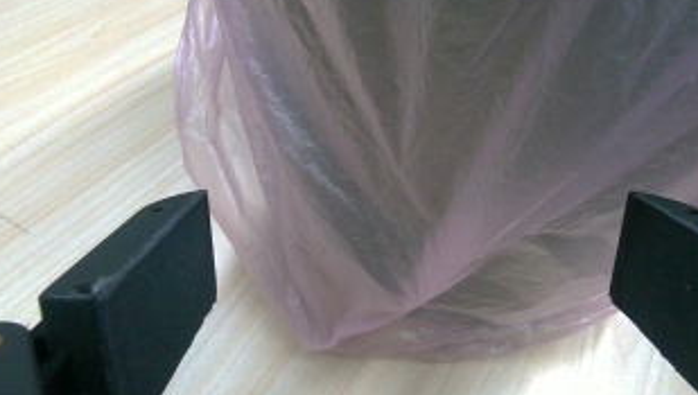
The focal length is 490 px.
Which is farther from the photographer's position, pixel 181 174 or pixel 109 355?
pixel 181 174

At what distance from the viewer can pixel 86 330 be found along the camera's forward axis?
0.065m

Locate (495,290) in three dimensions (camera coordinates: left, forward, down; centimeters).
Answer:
(-4.9, 16.2, 3.1)

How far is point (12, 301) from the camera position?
0.201 m

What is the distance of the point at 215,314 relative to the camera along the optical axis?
204 millimetres

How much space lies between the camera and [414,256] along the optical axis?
5.33 inches

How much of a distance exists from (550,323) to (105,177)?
0.215 m

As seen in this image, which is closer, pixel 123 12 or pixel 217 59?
pixel 217 59

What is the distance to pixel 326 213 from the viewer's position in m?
0.140

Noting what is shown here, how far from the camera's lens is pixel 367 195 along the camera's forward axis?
132 mm

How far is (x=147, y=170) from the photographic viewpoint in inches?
9.91

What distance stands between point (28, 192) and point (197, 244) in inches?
7.42

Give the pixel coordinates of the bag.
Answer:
(434, 138)

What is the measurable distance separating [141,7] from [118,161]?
6.12 inches

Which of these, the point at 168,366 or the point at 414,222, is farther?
the point at 414,222

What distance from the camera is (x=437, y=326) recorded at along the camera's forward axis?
18.2cm

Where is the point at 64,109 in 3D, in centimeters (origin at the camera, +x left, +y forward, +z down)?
(15.7, 27.6, -4.9)

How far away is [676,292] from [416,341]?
11.9 centimetres
